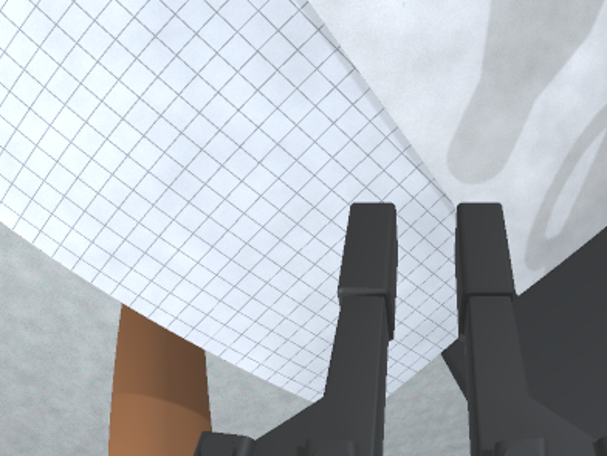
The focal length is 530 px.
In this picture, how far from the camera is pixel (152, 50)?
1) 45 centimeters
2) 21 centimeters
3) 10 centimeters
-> 2) 21 centimeters
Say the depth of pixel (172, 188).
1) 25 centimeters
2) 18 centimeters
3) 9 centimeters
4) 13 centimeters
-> 1) 25 centimeters
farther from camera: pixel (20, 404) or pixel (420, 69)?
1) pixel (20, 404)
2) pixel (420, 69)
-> 1) pixel (20, 404)
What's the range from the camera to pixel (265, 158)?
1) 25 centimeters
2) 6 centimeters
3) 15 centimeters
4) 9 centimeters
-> 1) 25 centimeters
